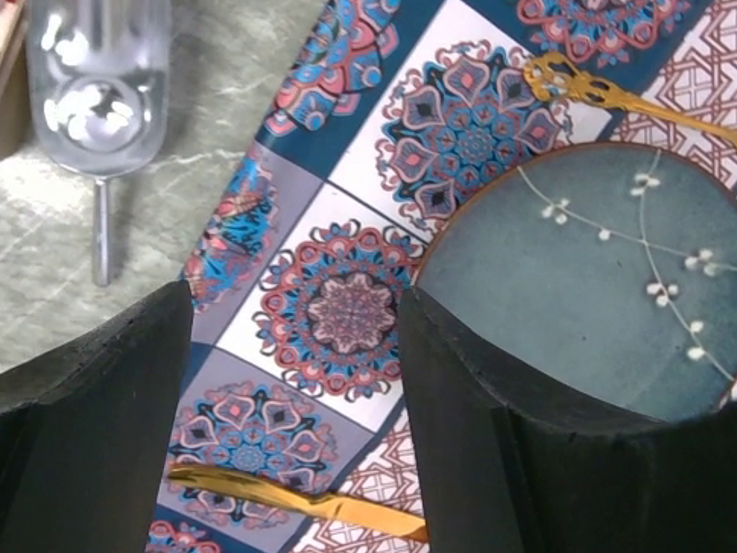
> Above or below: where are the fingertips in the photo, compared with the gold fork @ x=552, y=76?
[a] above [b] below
[b] below
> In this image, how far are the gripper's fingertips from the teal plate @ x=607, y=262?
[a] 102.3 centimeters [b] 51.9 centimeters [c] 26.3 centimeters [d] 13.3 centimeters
[c] 26.3 centimeters
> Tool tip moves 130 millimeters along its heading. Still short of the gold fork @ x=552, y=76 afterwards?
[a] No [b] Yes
[b] Yes
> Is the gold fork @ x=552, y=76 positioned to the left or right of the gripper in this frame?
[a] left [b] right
[b] right
